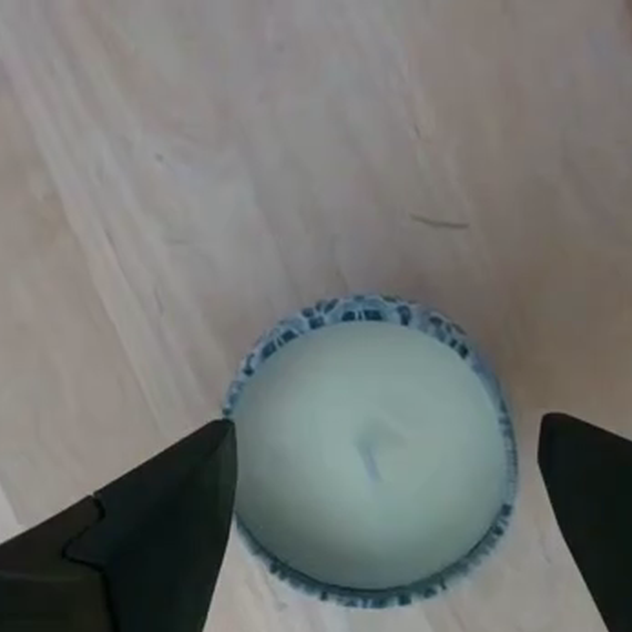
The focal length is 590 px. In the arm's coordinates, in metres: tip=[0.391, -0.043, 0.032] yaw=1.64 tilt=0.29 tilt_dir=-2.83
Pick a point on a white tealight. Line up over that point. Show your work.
White tealight: at (370, 494)
Spot straight below the gripper: (382, 428)
Gap right in the picture ≈ -0.002 m
Gap up in the picture ≈ -0.014 m
Picture right, in the arm's axes = (cos(yaw), sin(yaw)) = (cos(1.64), sin(1.64)) = (-0.069, 0.998)
Picture up, in the arm's axes = (-sin(yaw), cos(yaw)) = (-0.998, -0.069)
Move = gap right · picture right + gap up · picture up = -0.002 · (-0.069, 0.998) + (-0.014) · (-0.998, -0.069) = (0.014, -0.001) m
New position = tip + move = (0.391, -0.043) + (0.014, -0.001) = (0.405, -0.044) m
Distance to move = √(0.014² + (-0.001)²) = 0.014 m
Already lined up (within 0.02 m)? 0.014 < 0.02, so yes
